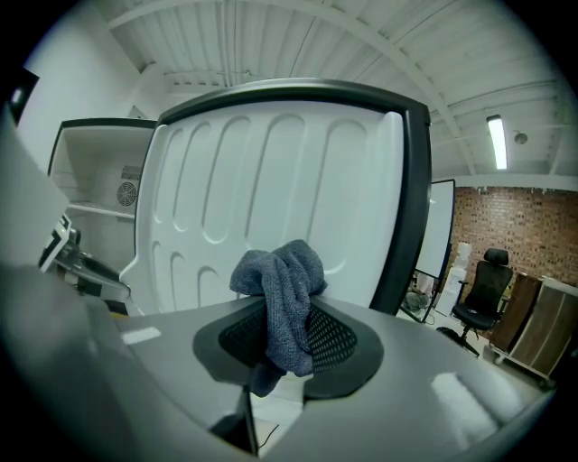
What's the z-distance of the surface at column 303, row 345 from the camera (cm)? 8.2 cm
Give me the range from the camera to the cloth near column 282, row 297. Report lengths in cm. 8.9 cm
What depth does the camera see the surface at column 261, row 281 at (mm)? 95 mm
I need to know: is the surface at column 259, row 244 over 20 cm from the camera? No
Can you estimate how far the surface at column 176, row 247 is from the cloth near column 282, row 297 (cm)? 16.6 cm
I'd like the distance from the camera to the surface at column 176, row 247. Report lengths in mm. 153 mm
